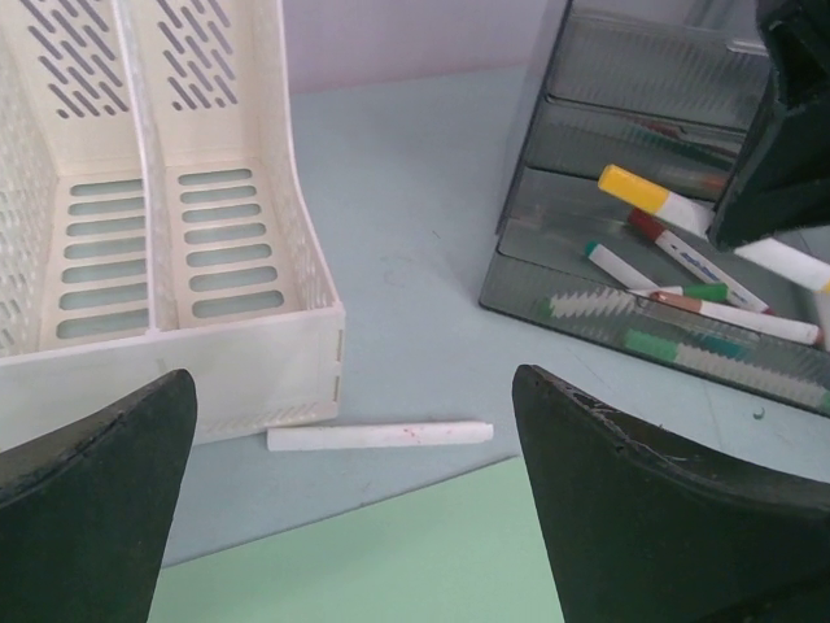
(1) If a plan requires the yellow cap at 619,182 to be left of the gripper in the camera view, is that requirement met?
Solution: no
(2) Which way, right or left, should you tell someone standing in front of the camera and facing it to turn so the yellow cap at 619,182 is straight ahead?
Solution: left
